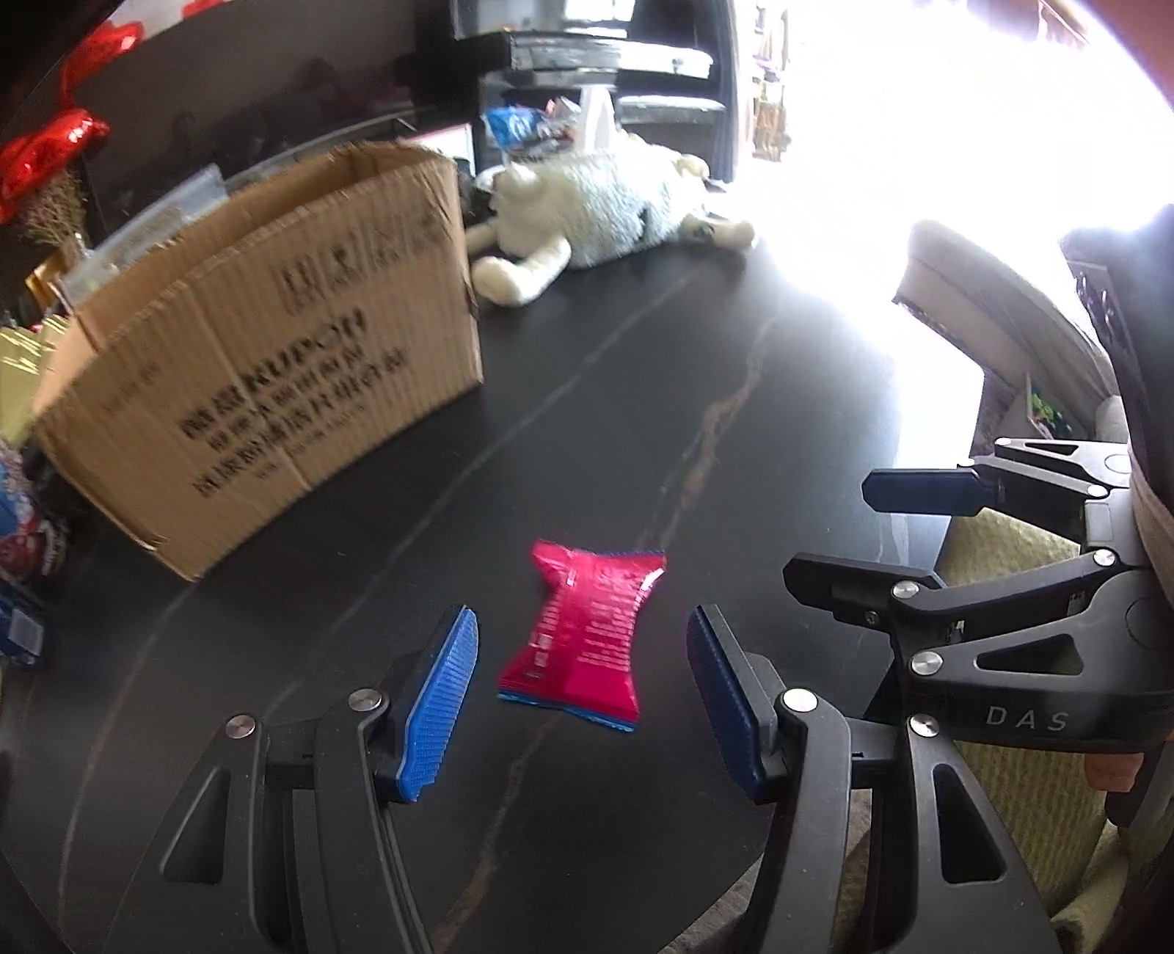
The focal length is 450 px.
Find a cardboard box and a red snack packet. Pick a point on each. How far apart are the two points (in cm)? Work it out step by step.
Cardboard box: at (307, 319), depth ≈ 16.2 cm
Red snack packet: at (572, 664), depth ≈ 16.7 cm
Offset across the image ≈ 18.6 cm
Depth offset = 16.7 − 16.2 = 0.5 cm
Distance = √(offset across the image² + depth offset²) = √(18.6² + 0.5²) = 18.6 cm
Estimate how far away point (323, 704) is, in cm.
16.9
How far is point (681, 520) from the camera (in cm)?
23.0
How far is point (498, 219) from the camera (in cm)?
36.5
